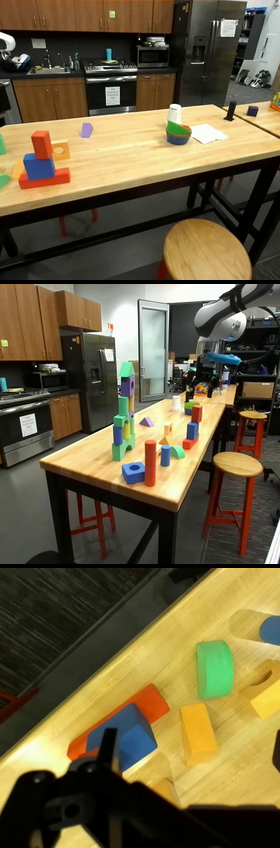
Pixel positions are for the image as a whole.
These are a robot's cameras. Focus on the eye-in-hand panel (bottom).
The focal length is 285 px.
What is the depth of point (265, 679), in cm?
41.9
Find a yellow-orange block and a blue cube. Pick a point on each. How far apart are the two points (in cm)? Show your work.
Yellow-orange block: at (199, 733), depth ≈ 39.7 cm
Blue cube: at (125, 736), depth ≈ 30.1 cm
Gap across the image ≈ 9.7 cm
Depth gap = 39.7 − 30.1 = 9.6 cm
Straight-line distance = √(gap across the image² + depth gap²) = √(9.7² + 9.6²) = 13.6 cm
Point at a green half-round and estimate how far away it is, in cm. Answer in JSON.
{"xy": [216, 669], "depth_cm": 36.4}
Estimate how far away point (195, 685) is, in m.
0.41
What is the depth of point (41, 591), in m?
1.18
